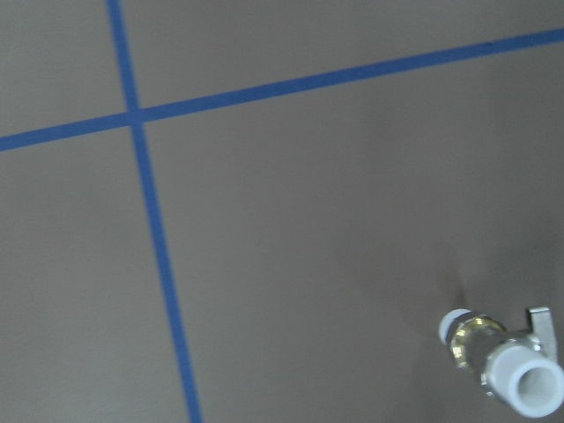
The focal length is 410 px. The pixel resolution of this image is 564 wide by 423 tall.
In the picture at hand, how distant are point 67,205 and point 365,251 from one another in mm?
227

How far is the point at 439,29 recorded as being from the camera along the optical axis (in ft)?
0.997

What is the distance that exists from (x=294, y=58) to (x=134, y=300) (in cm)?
21.9

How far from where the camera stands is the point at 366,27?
0.302 meters

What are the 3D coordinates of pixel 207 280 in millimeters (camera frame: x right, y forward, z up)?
(-57, 312, -51)

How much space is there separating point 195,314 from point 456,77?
10.52 inches

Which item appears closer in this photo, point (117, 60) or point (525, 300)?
point (117, 60)

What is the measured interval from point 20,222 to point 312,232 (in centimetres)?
21.9

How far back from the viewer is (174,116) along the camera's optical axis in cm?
30.3

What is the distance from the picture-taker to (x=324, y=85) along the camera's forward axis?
304 mm

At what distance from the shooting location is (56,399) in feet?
1.034

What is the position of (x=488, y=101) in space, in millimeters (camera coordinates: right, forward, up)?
(156, 308, 84)

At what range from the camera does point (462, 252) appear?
1.036ft

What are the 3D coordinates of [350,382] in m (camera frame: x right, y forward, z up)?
(0.054, 0.321, -0.133)

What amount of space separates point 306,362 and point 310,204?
123mm

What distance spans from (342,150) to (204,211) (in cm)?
11.4

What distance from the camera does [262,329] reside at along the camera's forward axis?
0.316m

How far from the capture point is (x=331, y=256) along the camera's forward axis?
0.313 m

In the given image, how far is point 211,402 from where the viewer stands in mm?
319
